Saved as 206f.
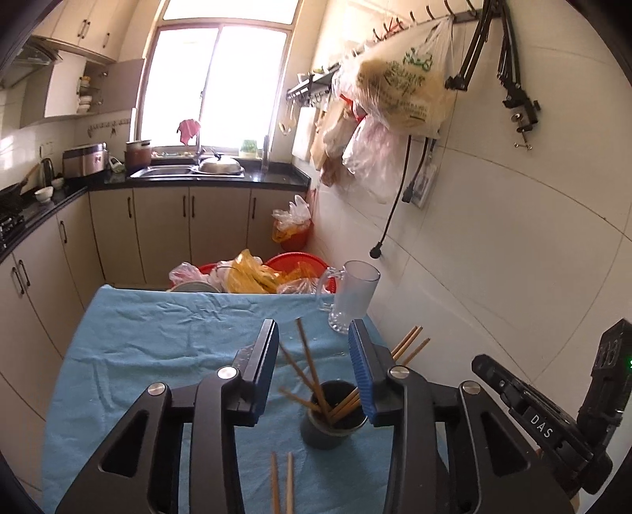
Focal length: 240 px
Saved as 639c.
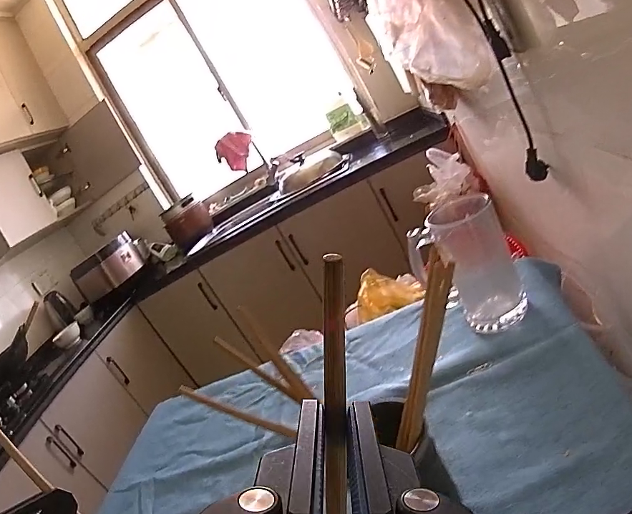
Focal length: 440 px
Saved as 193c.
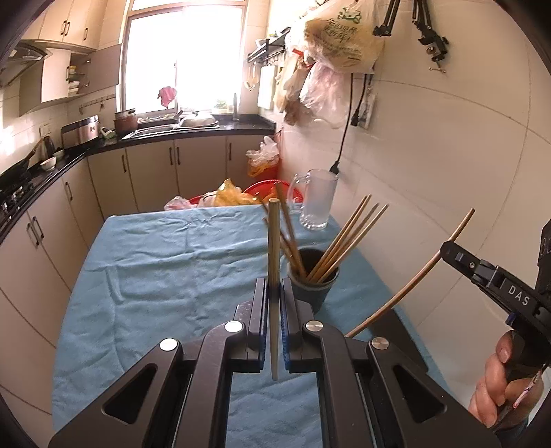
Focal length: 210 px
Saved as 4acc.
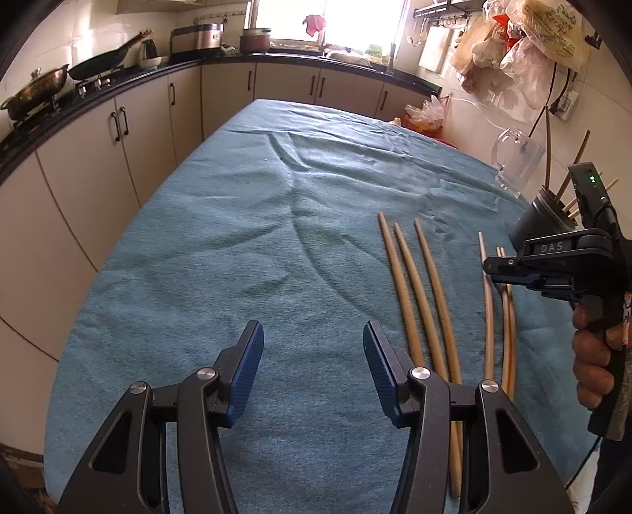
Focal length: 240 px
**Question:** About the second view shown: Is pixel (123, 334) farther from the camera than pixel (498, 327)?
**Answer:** Yes

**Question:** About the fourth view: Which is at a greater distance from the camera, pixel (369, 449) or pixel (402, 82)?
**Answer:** pixel (402, 82)

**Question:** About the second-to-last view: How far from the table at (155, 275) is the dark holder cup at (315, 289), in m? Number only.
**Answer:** 0.320

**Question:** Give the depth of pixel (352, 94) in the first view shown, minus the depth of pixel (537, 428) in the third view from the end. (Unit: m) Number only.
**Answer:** 0.151

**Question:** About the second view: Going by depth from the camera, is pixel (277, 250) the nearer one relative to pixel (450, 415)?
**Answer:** No

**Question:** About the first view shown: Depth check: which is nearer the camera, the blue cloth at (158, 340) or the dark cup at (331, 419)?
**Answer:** dark cup

